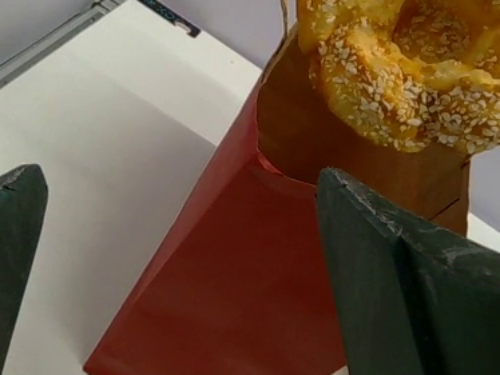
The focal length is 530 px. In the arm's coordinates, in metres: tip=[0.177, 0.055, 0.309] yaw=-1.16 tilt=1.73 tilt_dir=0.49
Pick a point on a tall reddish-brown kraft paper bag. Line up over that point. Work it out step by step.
Tall reddish-brown kraft paper bag: pixel (223, 334)
Spot straight below the gripper: below the image
Error right in the image ≈ 0.104 m
Error up in the image ≈ 0.049 m
Image right, in the arm's axes = (cos(yaw), sin(yaw)) = (cos(-1.16), sin(-1.16)) = (0.399, -0.917)
Image up, in the arm's axes = (-sin(yaw), cos(yaw)) = (0.917, 0.399)
Move = error right × image right + error up × image up = 0.104 × (0.399, -0.917) + 0.049 × (0.917, 0.399) = (0.086, -0.076) m
Target = tip + move = (0.177, 0.055) + (0.086, -0.076) = (0.263, -0.021) m
Distance to move = √(0.086² + (-0.076)²) = 0.115 m
Lined up to begin with (within 0.02 m)? 0.115 ≥ 0.02, so no
